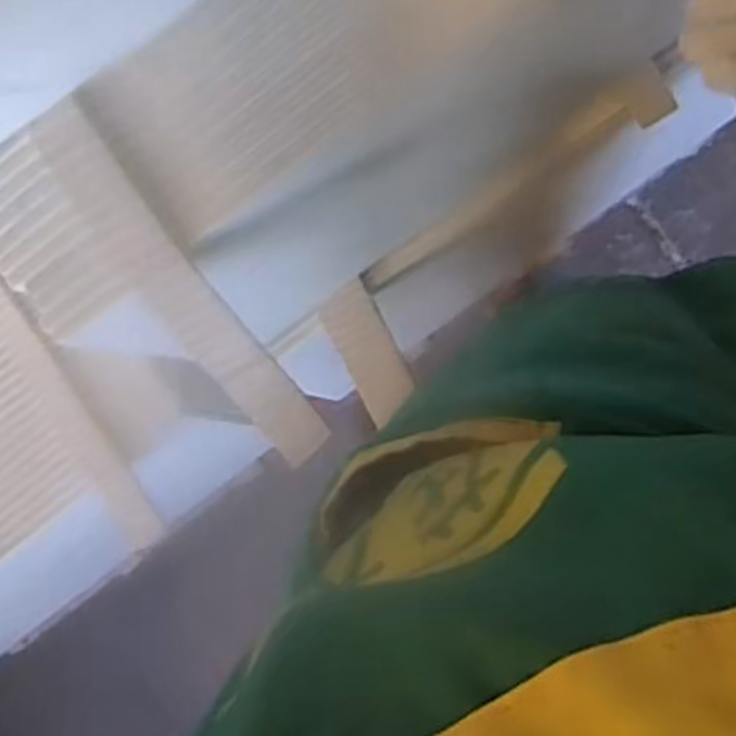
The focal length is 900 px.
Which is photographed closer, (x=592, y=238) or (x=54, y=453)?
(x=54, y=453)

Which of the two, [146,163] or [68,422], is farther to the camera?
[68,422]

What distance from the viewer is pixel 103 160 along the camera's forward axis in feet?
1.726

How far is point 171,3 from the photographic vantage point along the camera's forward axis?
487 mm

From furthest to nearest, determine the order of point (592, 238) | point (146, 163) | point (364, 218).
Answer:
point (592, 238)
point (364, 218)
point (146, 163)

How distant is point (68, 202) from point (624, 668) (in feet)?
1.412

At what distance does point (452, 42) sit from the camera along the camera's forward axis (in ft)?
1.771

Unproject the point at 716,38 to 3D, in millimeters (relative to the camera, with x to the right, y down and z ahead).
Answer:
(185, -175, 471)

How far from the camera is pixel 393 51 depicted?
0.533 metres

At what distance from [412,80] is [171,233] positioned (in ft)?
0.577

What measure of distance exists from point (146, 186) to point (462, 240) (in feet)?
1.382

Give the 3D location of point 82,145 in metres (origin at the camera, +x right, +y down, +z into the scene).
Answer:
(-0.167, -0.131, 0.523)

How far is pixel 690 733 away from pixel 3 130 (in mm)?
458

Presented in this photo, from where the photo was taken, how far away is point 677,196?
1.230 metres

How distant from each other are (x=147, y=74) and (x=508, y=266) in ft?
2.051

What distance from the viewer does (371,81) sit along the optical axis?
540 millimetres

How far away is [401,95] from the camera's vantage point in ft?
1.828

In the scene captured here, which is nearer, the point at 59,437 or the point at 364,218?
the point at 364,218

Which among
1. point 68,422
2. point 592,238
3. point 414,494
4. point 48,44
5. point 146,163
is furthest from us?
point 592,238

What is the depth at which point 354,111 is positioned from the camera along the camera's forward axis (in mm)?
549

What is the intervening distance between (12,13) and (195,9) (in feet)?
0.339

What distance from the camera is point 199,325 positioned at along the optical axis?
550 mm

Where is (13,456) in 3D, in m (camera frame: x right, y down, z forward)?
(-0.371, 0.093, 0.941)
